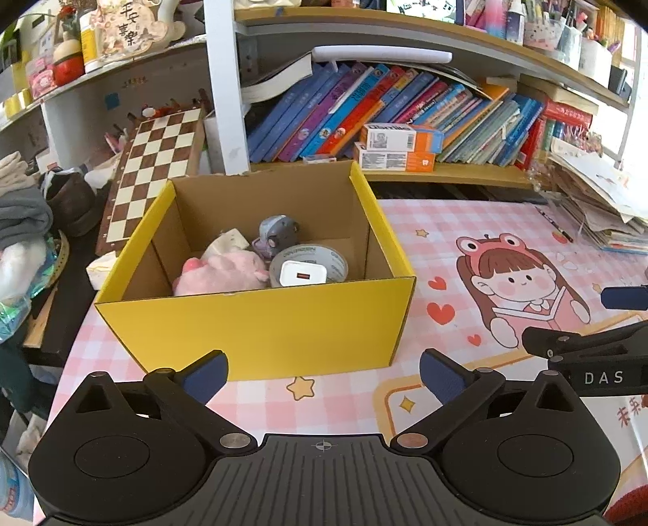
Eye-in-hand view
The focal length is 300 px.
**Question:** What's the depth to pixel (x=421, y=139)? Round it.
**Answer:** 49 centimeters

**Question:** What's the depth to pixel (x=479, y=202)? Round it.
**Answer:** 54 centimeters

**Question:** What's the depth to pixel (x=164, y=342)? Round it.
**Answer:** 22 centimeters

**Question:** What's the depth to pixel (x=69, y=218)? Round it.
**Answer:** 35 centimeters

